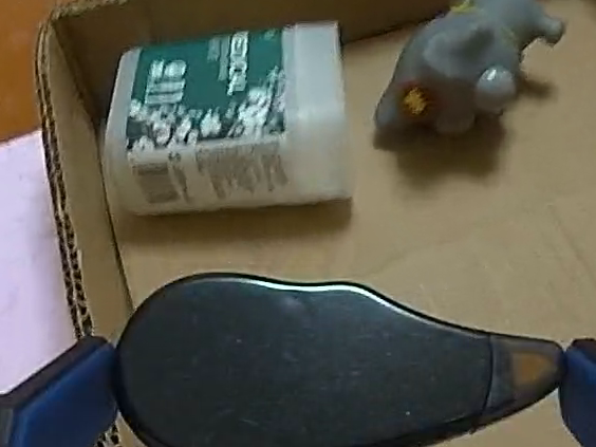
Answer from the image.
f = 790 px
After swapping the white bottle at x=236, y=117 with the grey toy, is the grey toy on the right or left side of the white bottle at x=236, y=117, as seen by the camera? -> left
Moving the grey toy away from the photo's centre by pulling: which side is the puller on, left or right? -> right
